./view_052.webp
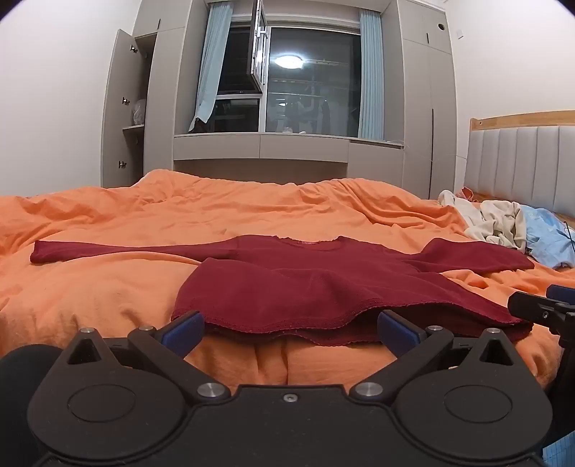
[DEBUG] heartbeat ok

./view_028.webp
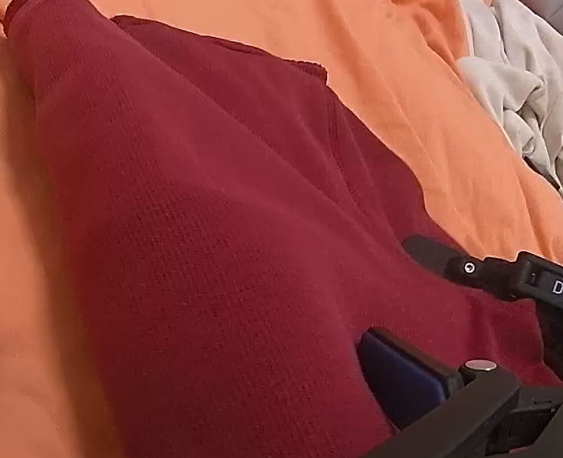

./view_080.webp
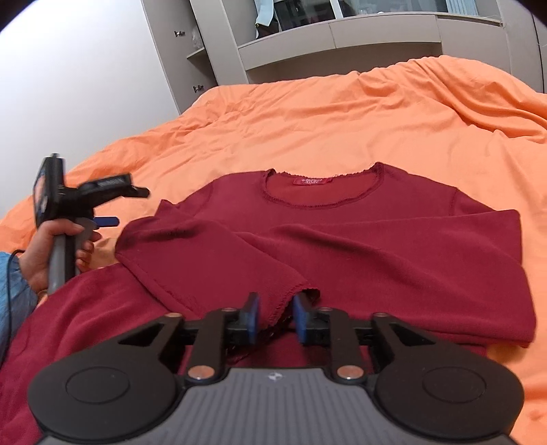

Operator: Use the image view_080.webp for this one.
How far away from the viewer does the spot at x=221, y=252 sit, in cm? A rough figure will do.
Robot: 25 centimetres
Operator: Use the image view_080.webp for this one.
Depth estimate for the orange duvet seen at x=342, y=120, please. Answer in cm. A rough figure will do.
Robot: 58 centimetres
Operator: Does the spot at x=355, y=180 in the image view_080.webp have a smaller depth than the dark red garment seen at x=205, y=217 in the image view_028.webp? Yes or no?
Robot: no
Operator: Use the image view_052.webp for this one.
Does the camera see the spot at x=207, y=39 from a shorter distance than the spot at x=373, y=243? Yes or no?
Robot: no
